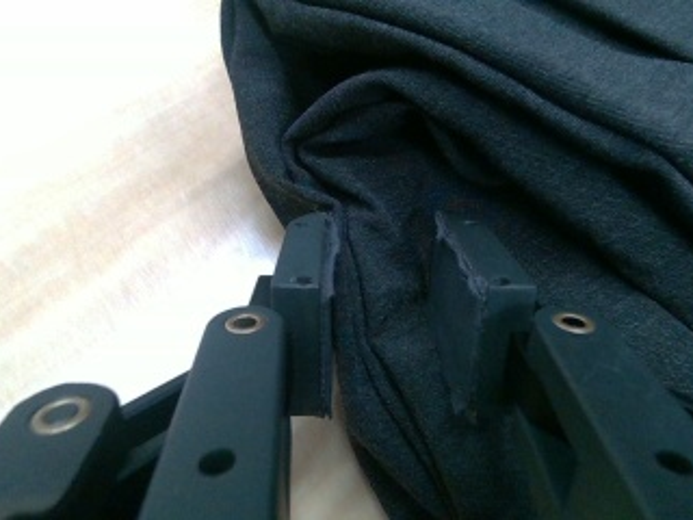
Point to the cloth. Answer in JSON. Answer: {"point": [386, 293]}
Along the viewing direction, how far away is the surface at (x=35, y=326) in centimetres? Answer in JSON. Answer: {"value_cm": 10.7}
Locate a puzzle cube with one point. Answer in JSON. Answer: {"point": null}
